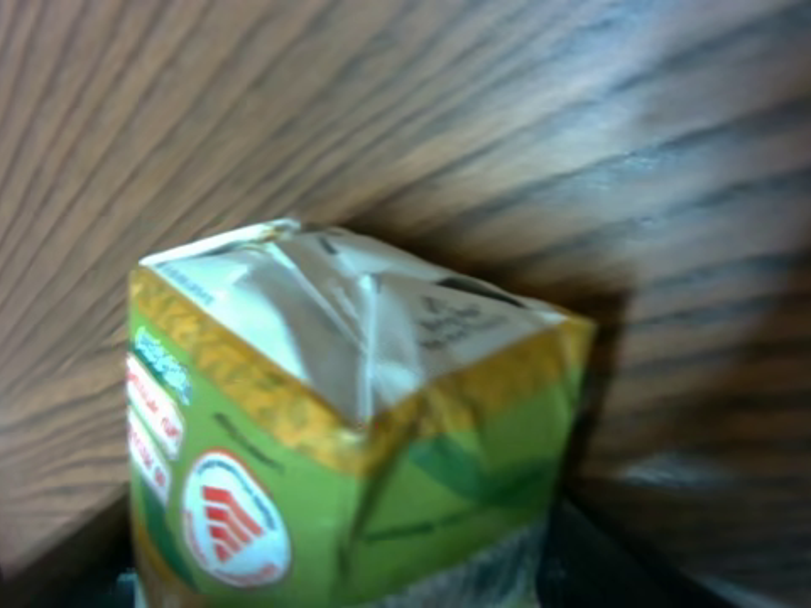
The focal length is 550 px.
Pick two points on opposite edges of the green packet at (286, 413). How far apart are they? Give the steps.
True size ≈ 6.3 cm
Opposite edges: (129, 413), (573, 413)
Size in the image = 573 − 129 = 444 px
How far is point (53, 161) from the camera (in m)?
0.154
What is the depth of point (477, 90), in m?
0.085
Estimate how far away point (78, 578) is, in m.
0.062
